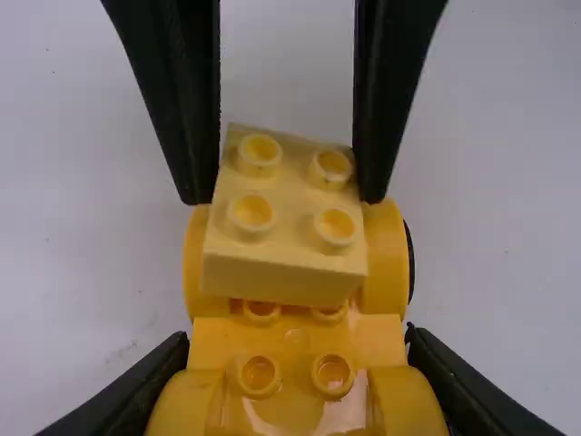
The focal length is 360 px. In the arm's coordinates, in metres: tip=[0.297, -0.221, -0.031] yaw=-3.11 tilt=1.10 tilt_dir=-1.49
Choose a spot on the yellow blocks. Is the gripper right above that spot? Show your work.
Yellow blocks: at (295, 336)
Spot straight below the gripper: (300, 350)
Gap right in the image: about 0.000 m
Gap up in the image: about -0.001 m
Image right, in the arm's axes = (cos(yaw), sin(yaw)) = (cos(-3.11), sin(-3.11)) = (-1.000, -0.032)
Image up, in the arm's axes = (-sin(yaw), cos(yaw)) = (0.032, -1.000)
Move = gap right * image right + gap up * image up = 0.000 * (-1.000, -0.032) + (-0.001) * (0.032, -1.000) = (0.000, 0.001) m
Goal = tip + move = (0.297, -0.221) + (0.000, 0.001) = (0.297, -0.220) m
Distance to move = sqrt(0.000^2 + 0.001^2) = 0.001 m
Lined up (within 0.02 m)? 0.001 < 0.02, so yes
